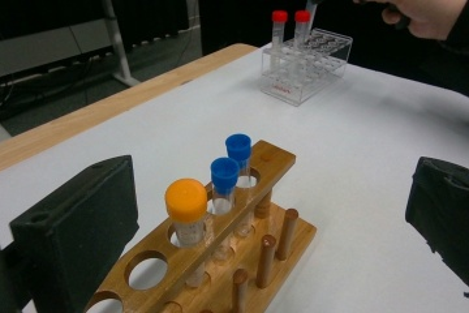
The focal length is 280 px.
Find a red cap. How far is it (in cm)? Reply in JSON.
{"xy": [301, 14], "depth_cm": 40.7}
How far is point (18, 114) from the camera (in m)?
1.53
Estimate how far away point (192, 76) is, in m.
0.57
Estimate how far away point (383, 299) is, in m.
0.23
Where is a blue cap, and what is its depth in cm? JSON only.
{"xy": [224, 166], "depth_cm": 16.5}
